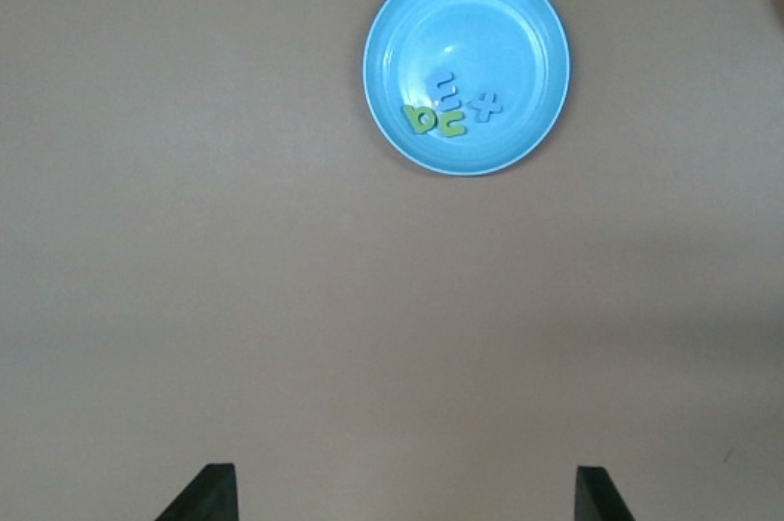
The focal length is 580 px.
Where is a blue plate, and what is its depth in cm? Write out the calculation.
Pixel: (469, 46)
Edges: (363, 68), (568, 68)
Size in pixels = 568 - 363 = 205 px
Actual size ≈ 19.8 cm
Depth = focal length * actual size / size in pixels = 580 * 19.8 / 205 = 56.0 cm
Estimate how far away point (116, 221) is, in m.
0.620
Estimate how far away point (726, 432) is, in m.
0.635
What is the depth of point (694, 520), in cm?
65.6
